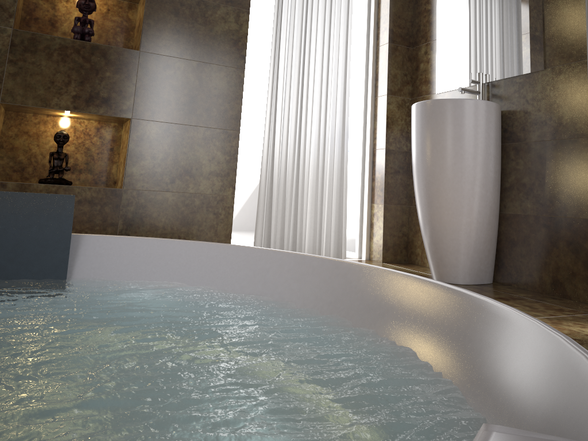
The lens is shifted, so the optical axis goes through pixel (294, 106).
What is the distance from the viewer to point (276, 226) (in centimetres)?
275

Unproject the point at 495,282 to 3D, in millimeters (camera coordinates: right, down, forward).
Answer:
(1036, 905, 2555)

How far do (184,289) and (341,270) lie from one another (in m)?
0.46

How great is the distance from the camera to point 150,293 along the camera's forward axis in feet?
4.47

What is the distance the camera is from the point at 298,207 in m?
2.83

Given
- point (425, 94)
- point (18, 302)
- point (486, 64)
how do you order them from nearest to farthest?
point (18, 302) < point (486, 64) < point (425, 94)

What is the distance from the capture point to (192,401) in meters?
0.70

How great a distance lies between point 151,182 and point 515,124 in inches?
74.7

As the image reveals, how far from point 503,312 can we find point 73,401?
0.68 metres

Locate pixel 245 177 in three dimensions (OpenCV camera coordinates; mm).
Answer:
(-525, 765, 5365)

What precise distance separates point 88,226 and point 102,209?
10 centimetres

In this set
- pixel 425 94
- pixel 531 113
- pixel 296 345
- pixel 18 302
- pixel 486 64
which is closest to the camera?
pixel 296 345

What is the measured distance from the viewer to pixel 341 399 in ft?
2.43

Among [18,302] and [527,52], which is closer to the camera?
[18,302]

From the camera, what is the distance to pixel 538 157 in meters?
2.43

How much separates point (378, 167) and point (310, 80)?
0.76 metres

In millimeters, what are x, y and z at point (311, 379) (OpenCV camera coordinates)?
(28, 444, 806)

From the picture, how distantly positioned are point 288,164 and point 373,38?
117 cm

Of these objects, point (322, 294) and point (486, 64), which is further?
point (486, 64)

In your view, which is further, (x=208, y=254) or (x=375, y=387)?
(x=208, y=254)

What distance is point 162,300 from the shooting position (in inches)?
49.8

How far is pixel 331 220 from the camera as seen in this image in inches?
115

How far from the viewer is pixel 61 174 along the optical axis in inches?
94.2
